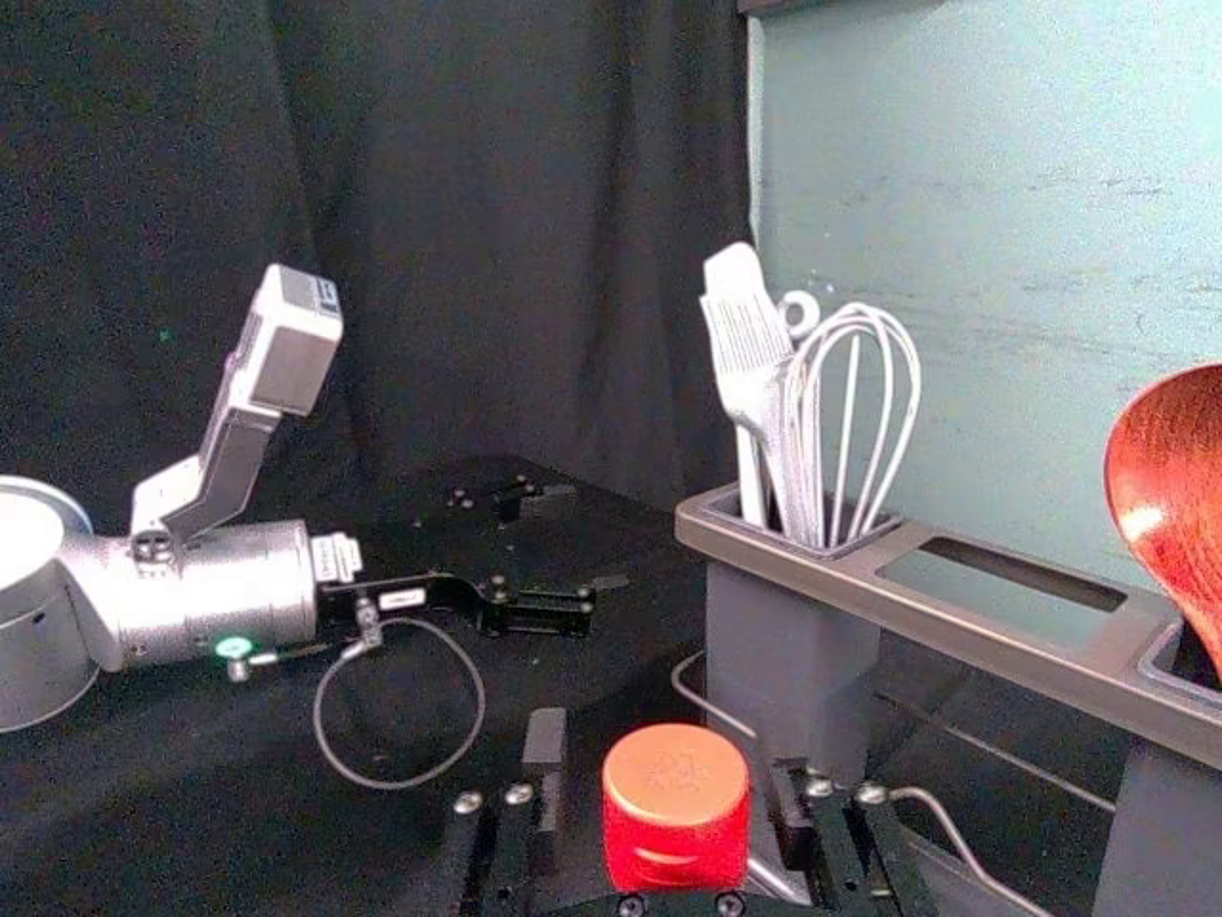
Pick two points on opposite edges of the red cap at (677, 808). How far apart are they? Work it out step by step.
Actual size ≈ 2.9 cm
Opposite edges: (602, 808), (751, 808)
Apparent size = 751 − 602 = 149 px
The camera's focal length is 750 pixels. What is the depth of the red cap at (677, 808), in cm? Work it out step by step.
Depth = focal length × actual size ÷ apparent size = 750 × 2.9 ÷ 149 = 14.6 cm
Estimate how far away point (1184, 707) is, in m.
0.177
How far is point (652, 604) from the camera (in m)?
0.542
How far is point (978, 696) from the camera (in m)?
0.440
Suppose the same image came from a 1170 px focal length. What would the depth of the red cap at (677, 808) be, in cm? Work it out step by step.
Depth = focal length × actual size ÷ apparent size = 1170 × 2.9 ÷ 149 = 22.8 cm
